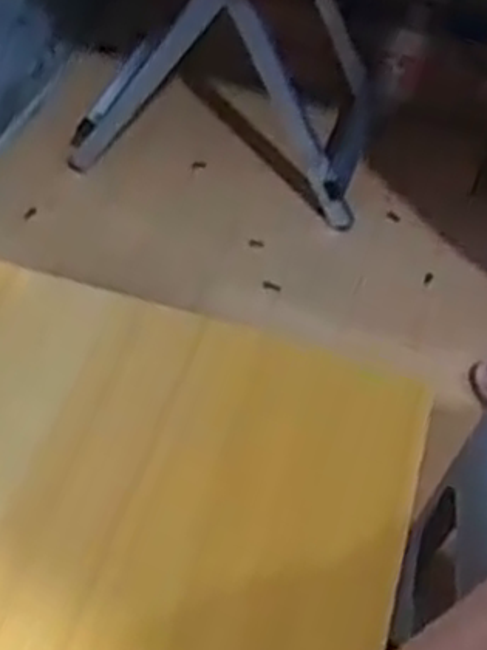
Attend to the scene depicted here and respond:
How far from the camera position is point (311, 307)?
4.357ft

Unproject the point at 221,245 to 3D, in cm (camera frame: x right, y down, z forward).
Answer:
(-2.8, -10.2, 136.5)

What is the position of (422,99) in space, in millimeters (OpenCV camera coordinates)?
(257, -324, 1541)

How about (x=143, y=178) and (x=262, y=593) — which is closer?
(x=262, y=593)

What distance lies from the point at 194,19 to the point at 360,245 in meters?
0.354

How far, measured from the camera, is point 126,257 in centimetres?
133.8

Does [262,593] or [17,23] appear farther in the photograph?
[17,23]

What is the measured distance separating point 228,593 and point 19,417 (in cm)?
12.4

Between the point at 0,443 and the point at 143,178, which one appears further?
the point at 143,178

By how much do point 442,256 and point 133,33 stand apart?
572 millimetres

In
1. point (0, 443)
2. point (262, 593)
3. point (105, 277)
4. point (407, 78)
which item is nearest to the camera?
point (262, 593)

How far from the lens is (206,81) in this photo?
1621 millimetres

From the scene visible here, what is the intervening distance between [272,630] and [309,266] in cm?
96.7

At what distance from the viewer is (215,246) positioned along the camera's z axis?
1.364m

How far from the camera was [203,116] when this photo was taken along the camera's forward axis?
1504 millimetres

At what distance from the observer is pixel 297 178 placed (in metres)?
1.454

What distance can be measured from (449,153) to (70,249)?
1.941ft

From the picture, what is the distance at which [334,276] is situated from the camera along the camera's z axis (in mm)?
1354

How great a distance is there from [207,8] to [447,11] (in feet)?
1.136

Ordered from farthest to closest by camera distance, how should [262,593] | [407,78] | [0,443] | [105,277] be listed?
[407,78]
[105,277]
[0,443]
[262,593]

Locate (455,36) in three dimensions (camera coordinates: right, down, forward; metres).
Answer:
(0.286, -0.391, 1.449)

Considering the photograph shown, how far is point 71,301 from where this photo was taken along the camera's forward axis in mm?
511

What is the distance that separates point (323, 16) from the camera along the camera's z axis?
4.819 feet
